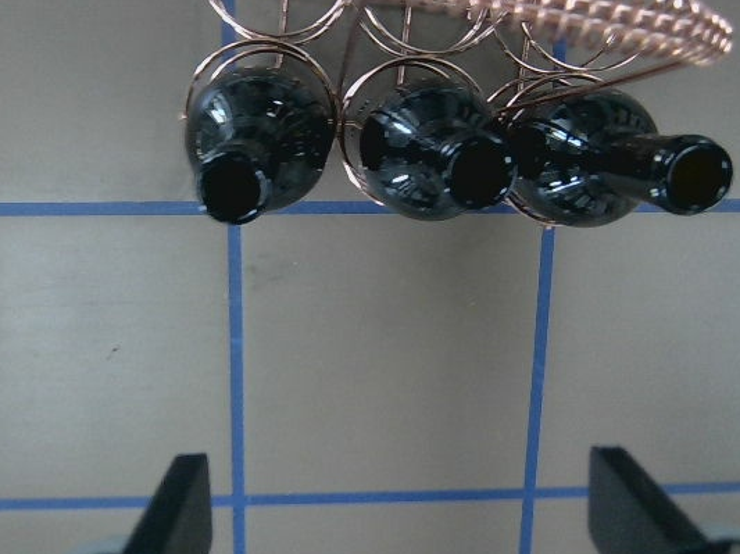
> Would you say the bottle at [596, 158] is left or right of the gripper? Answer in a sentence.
To grasp the bottle at [596, 158], the jaws have to slide right.
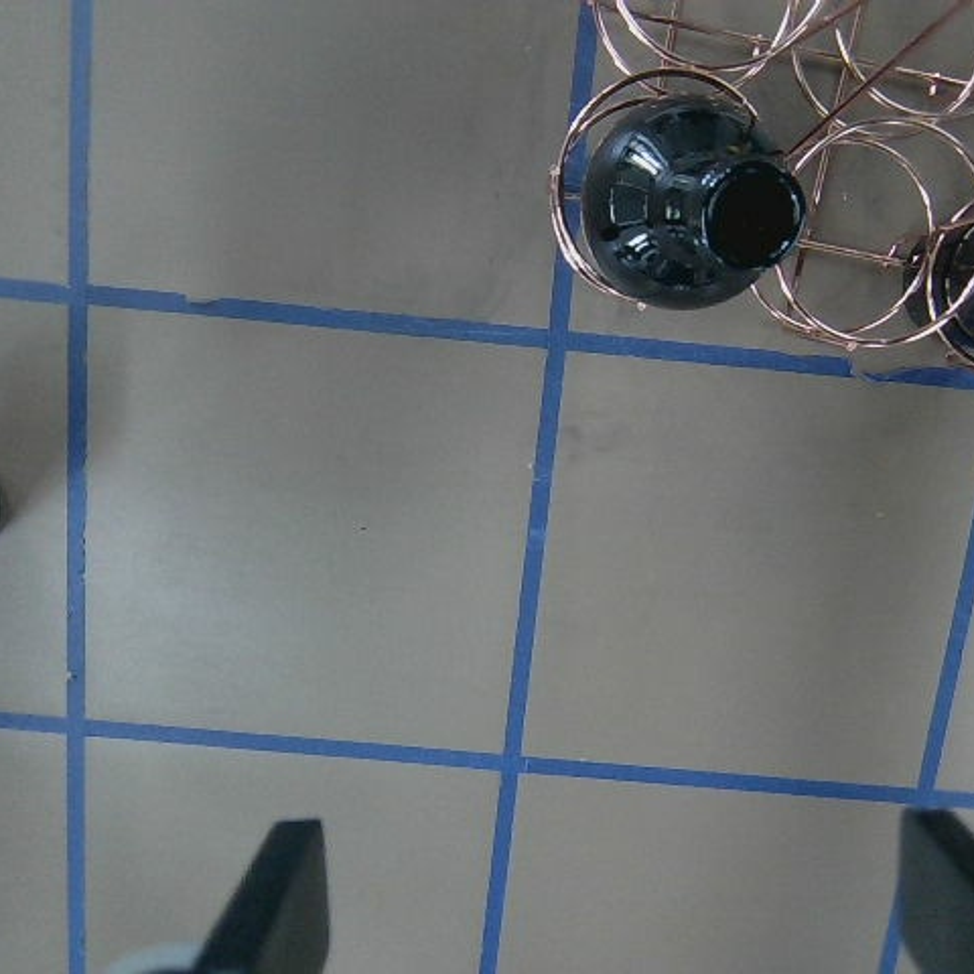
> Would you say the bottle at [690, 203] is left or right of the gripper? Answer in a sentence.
To grasp the bottle at [690, 203], the jaws have to slide right.
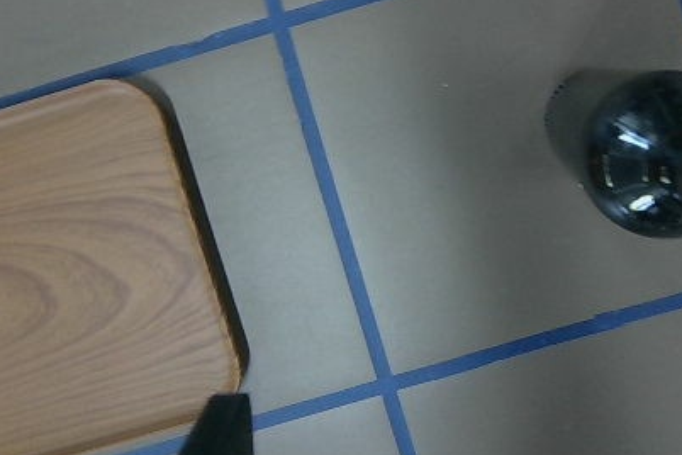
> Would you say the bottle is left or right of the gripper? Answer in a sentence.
To grasp the bottle, the jaws have to slide right.
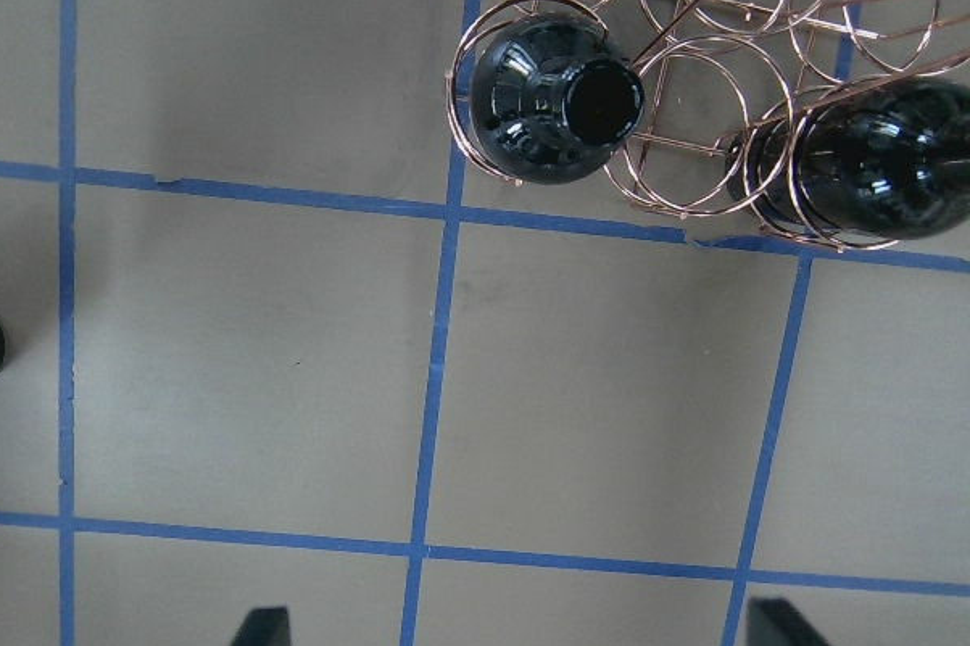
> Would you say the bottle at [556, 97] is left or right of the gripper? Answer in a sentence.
To grasp the bottle at [556, 97], the jaws have to slide right.
